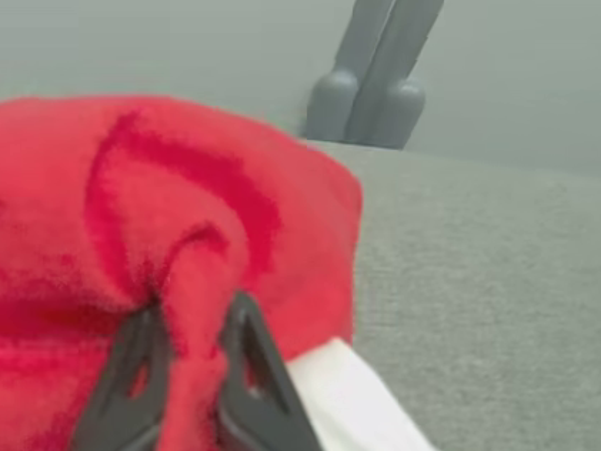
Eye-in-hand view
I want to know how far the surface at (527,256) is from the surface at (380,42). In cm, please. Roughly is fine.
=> About 36 cm.
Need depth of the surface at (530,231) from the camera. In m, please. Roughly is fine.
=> About 0.35 m from the camera.
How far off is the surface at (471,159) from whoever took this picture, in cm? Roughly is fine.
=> Looks like 75 cm.
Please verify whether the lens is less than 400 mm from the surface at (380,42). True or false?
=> false
